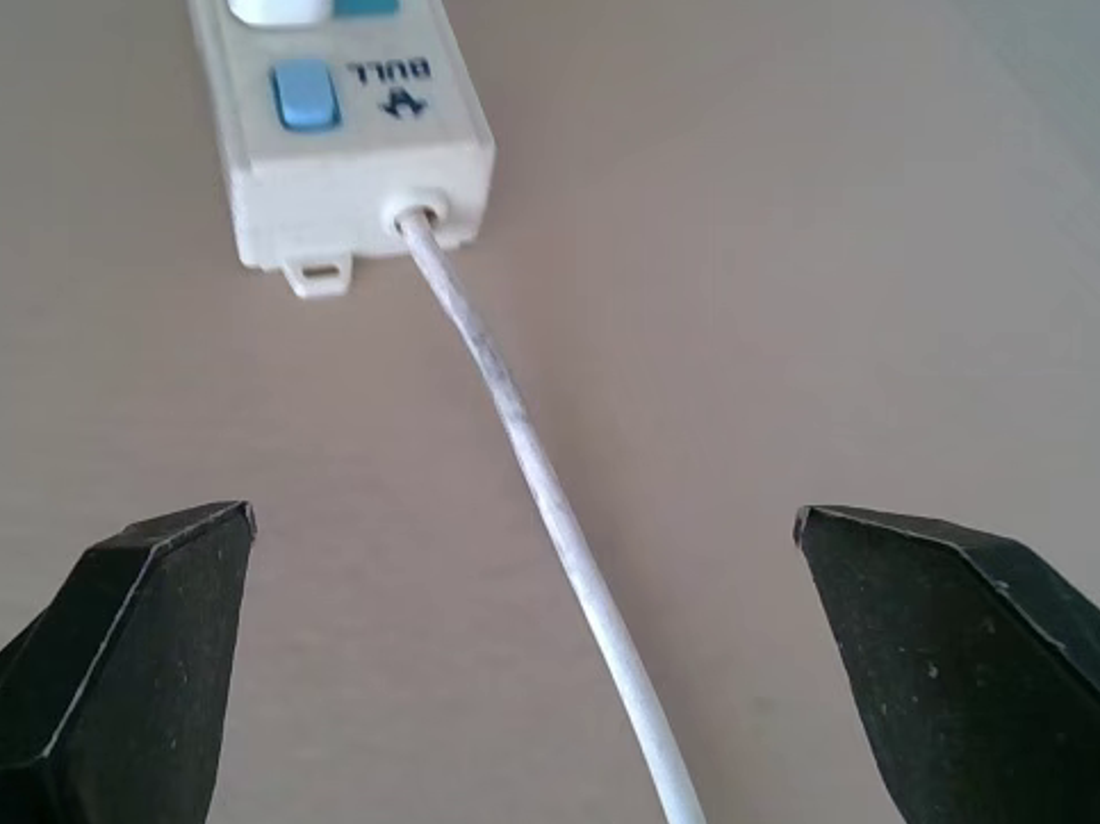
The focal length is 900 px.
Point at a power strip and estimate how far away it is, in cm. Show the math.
Location: (347, 117)
Endpoints: (212, 104), (458, 54)
Apparent size = sqrt((458 - 212)^2 + (104 - 54)^2) = 251 px
Real size: about 5.8 cm
Distance from the camera = focal length * real size / apparent size = 900 * 5.8 / 251 = 20.8 cm
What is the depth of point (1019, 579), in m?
0.072
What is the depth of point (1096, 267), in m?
0.274
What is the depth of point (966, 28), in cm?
31.9
